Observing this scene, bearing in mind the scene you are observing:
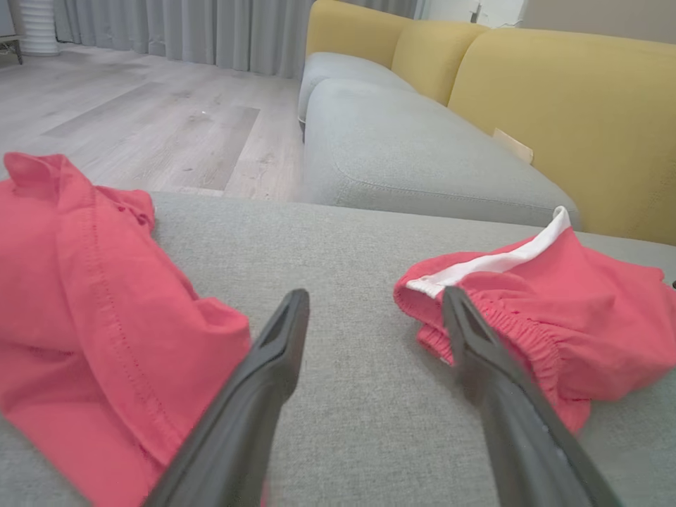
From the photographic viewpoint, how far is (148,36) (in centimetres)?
315.8

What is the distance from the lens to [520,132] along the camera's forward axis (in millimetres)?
986

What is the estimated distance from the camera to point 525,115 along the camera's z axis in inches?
38.47

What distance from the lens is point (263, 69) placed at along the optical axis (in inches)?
132.69

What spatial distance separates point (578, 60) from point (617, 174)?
1.167ft

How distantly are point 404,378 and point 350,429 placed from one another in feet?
0.154

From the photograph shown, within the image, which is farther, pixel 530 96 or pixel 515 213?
pixel 530 96

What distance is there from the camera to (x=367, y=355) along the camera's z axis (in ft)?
0.704

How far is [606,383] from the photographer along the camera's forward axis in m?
0.175

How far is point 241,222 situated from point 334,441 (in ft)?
0.755

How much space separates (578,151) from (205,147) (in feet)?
4.547

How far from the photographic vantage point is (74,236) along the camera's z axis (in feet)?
0.579

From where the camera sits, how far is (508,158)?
0.821 meters

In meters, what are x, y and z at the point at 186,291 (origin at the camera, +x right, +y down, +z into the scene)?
(-0.073, 0.018, 0.173)

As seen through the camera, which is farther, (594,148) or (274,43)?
(274,43)

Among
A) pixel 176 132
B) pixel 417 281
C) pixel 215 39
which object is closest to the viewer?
pixel 417 281

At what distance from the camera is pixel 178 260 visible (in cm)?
27.3

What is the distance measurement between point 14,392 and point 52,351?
2.3 cm

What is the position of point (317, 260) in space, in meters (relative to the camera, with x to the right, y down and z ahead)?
(-0.016, 0.007, 0.294)

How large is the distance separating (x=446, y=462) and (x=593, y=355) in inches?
3.94

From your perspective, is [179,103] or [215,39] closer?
[179,103]

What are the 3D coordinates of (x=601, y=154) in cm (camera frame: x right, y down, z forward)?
(57.7, -21.9, 69.7)

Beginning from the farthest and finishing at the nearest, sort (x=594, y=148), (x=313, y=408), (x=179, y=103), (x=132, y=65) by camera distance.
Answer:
(x=132, y=65) > (x=179, y=103) > (x=594, y=148) > (x=313, y=408)
